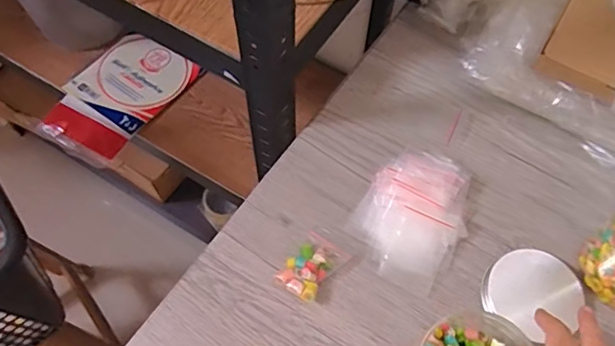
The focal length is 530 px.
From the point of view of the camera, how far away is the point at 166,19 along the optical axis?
21.85 inches

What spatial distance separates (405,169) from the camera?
1.752 ft

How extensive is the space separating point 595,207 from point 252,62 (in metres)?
0.38

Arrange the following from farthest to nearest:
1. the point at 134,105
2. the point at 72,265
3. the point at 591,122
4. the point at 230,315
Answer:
the point at 72,265
the point at 134,105
the point at 591,122
the point at 230,315

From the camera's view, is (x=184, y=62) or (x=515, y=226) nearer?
(x=515, y=226)

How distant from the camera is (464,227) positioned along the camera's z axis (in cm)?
52.9

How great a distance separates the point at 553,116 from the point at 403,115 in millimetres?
157

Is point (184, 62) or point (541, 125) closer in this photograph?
point (541, 125)

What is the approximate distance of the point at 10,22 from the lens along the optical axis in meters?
1.16

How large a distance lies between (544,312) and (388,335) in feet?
0.44

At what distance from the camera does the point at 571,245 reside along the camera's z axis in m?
0.53

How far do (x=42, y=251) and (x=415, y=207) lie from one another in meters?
1.00

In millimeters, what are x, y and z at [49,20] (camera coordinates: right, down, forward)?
(-477, -281, 982)

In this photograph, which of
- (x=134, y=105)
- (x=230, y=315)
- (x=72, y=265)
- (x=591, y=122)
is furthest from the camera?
(x=72, y=265)

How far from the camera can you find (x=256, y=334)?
1.587 feet

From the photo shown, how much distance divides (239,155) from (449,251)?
1.584 feet

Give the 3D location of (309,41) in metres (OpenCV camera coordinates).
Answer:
(0.002, -0.135, 0.546)

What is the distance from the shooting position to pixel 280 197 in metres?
0.55

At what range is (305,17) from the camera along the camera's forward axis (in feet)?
1.78

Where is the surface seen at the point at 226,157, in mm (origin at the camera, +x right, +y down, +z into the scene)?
(-139, -27, 913)

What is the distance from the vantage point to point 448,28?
0.65 metres

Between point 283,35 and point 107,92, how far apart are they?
22.50 inches

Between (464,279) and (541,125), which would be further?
(541,125)
